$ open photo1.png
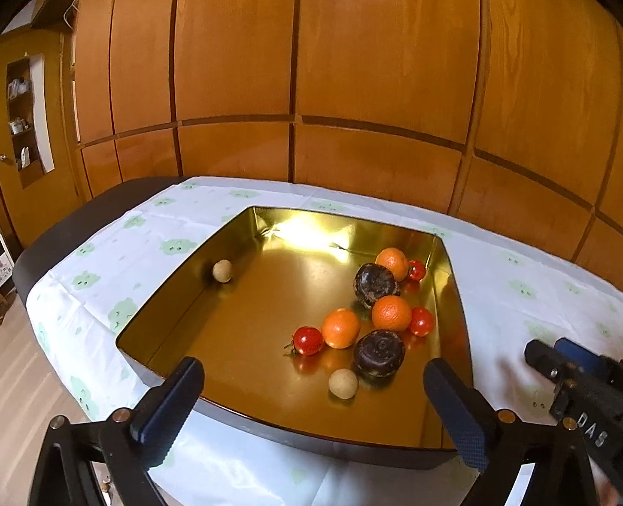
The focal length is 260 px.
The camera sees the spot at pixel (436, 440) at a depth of 6.1 inches.
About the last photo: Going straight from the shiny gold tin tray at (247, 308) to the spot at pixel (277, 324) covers 1.6 inches.
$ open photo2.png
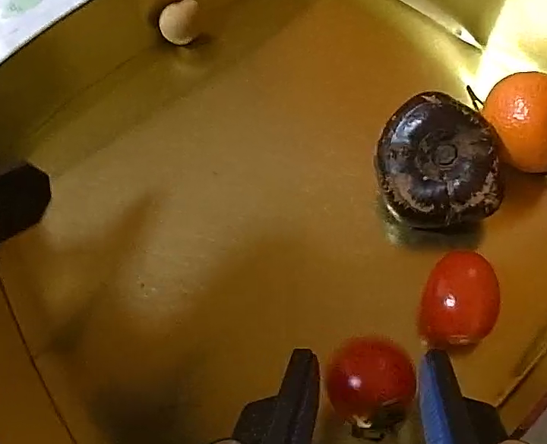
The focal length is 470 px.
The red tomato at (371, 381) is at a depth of 4.2 inches.
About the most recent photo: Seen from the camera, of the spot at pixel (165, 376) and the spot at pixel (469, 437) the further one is the spot at pixel (165, 376).
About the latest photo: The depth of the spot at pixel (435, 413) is 3.5 inches.
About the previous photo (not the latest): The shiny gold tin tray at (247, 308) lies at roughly 10.8 inches from the camera.
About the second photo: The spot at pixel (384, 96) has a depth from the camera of 8.6 inches.
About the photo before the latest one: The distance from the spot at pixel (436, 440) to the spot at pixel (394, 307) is 5.1 inches.
